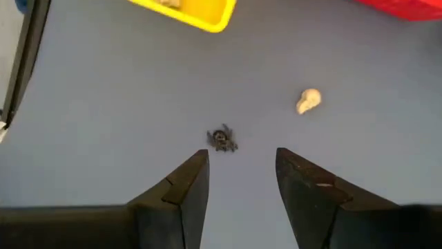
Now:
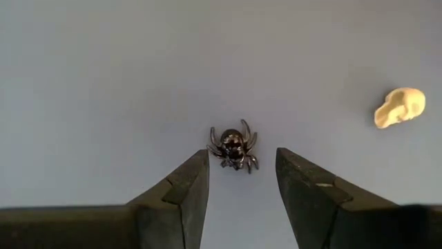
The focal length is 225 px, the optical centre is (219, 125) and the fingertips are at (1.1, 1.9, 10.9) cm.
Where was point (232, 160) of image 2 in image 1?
[221, 145]
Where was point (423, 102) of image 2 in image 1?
[319, 96]
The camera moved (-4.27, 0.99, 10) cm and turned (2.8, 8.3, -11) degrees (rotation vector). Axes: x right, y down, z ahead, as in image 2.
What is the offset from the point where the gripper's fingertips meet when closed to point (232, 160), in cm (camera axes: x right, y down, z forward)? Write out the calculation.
In image 1: (221, 145)
Lens distortion: small
Without the rotation = (221, 145) rotated by (-2.8, -8.3, 11) degrees = (183, 153)
Disparity in x = 183 - 232 = -49 px
Pixels from centre = 183 - 219 = -36 px
Depth = (focal length × move right - pixels from centre × move ahead) / disparity = (225 × (-4.27) - (-36) × 10) / (-49) = (-960.75 - (-360)) / (-49) = -600.75 / (-49) = 12.3 cm
Right of the camera = (x - centre x) × depth / focal length = (232 - 219) × 12.3 / 225 = 0.7 cm
Down from the camera = (y - centre y) × depth / focal length = (160 - 125) × 12.3 / 225 = 1.9 cm
From the fingertips = (right, down, depth) - fingertips = (0.7, 1.9, 12.3) - (1.1, 1.9, 10.9) = (-0.4, 0.0, 1.4) cm
Between the fingers? maybe
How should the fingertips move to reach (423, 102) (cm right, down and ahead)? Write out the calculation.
In image 1: (319, 96)
Lens distortion: small
Without the rotation = (319, 96) rotated by (-2.8, -8.3, 11) degrees = (284, 124)
Disparity in x = 284 - 423 = -139 px
Pixels from centre = 284 - 219 = 65 px
Depth = (focal length × move right - pixels from centre × move ahead) / disparity = (225 × (-4.27) - 65 × 10) / (-139) = (-960.75 - 650) / (-139) = -1610.75 / (-139) = 11.6 cm
Right of the camera ≈ 10.7 cm
Down from the camera ≈ -1.2 cm
From the fingertips = (right, down, depth) - fingertips = (10.7, -1.2, 11.6) - (1.1, 1.9, 10.9) = (9.6, -3.1, 0.7) cm
Between the fingers? no
